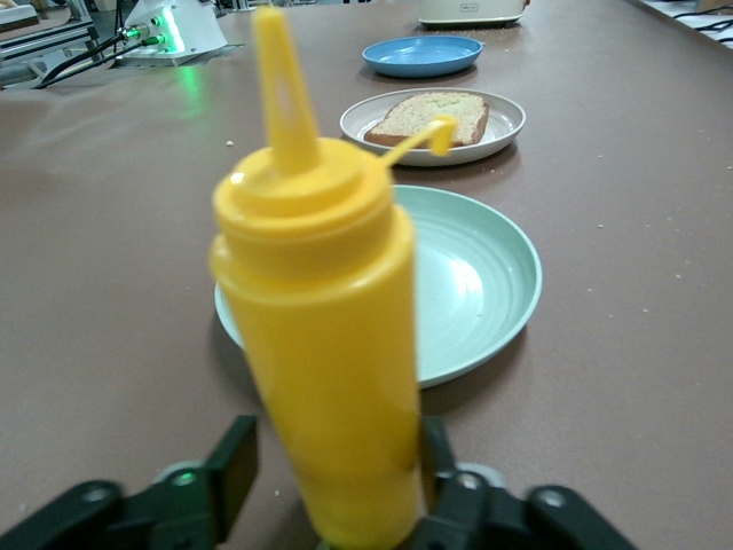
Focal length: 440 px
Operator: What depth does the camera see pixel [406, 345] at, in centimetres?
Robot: 10.7 cm
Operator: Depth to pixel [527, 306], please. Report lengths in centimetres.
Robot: 23.6 cm
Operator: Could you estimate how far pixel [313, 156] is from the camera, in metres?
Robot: 0.087 m
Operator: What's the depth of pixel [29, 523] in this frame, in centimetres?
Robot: 9.7 cm
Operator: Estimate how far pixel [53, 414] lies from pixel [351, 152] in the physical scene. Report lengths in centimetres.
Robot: 23.6 cm
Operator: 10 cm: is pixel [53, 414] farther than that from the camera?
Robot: yes
